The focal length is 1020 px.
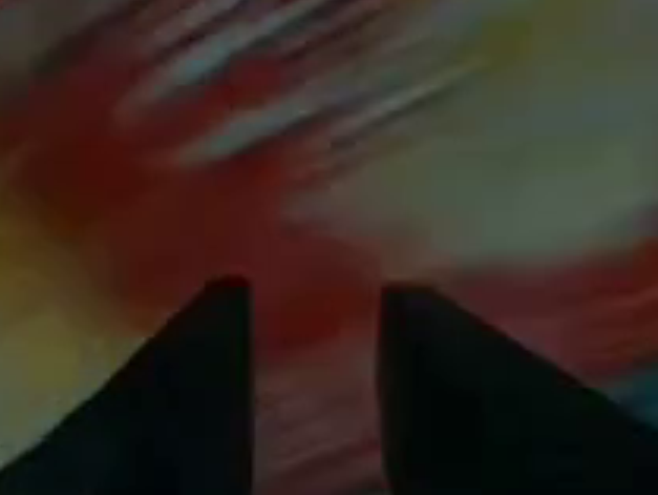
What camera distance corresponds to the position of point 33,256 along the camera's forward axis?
0.16 meters

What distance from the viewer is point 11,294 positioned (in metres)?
0.17

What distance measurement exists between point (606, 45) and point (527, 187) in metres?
0.03

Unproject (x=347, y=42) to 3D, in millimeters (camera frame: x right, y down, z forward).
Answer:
(3, -33, 162)

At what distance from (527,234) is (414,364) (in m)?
0.09

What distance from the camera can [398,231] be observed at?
0.17 m

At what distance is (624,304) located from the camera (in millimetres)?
185

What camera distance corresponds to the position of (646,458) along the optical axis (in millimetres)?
71

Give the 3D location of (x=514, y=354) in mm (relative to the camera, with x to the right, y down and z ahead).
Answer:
(16, 9, 90)

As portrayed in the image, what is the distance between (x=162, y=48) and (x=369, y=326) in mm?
59

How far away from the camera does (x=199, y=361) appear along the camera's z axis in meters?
0.08

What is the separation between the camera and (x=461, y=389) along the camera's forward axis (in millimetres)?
83

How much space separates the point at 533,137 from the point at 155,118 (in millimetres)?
63

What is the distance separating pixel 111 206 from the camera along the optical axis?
0.16 m

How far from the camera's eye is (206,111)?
161 mm

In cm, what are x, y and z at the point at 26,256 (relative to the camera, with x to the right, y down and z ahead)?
(-4.9, 0.1, 16.2)
